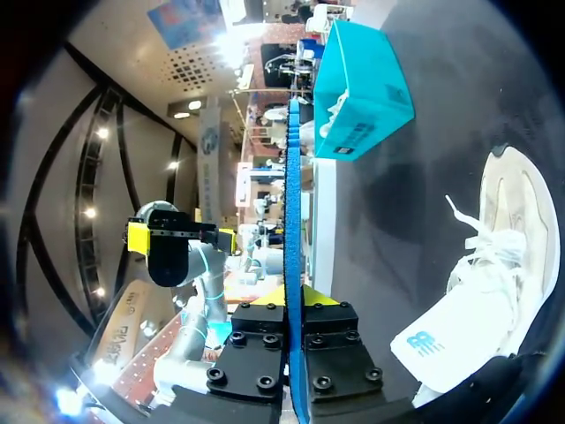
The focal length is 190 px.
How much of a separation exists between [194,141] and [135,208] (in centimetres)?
360.7

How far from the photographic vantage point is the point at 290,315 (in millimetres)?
74

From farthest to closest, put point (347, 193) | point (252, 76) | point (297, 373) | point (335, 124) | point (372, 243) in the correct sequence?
1. point (252, 76)
2. point (347, 193)
3. point (372, 243)
4. point (335, 124)
5. point (297, 373)

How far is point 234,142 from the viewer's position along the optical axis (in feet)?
20.28

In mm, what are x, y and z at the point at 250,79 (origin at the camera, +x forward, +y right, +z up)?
(4571, -1423, 4377)

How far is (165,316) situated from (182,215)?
5495 mm

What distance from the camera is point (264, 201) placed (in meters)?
2.70

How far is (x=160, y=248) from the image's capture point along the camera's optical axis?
0.20 meters

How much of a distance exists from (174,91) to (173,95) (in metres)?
0.20

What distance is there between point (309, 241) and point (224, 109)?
19.916 feet

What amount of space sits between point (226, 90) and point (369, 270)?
6.60m

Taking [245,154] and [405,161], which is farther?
[245,154]

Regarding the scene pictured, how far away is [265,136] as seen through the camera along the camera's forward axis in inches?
236.54

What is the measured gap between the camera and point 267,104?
5.39 meters

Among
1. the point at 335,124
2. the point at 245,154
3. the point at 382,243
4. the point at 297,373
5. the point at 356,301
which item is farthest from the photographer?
the point at 245,154

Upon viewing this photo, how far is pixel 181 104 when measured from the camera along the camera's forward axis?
479.2 cm

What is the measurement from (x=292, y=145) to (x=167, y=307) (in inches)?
225.29

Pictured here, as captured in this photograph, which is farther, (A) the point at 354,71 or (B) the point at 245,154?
(B) the point at 245,154

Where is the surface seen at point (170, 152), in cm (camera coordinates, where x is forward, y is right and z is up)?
(565.0, -476.8, 248.9)

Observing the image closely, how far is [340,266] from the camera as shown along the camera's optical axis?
746 mm

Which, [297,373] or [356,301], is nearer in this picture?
[297,373]

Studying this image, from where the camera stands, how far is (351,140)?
1.401 feet

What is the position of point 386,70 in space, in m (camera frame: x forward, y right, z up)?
(0.253, 0.184, 0.297)
